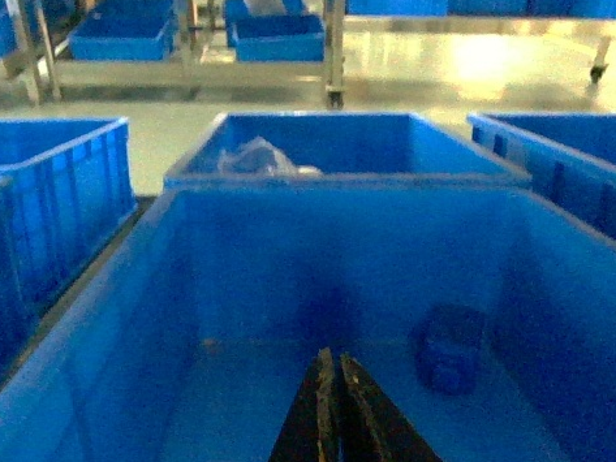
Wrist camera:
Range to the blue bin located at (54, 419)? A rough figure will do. 0.20 m
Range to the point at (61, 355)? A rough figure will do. 0.21 m
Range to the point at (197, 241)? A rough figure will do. 0.47 m
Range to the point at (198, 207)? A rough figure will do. 0.47 m
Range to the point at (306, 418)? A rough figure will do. 0.08 m
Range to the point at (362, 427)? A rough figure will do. 0.08 m
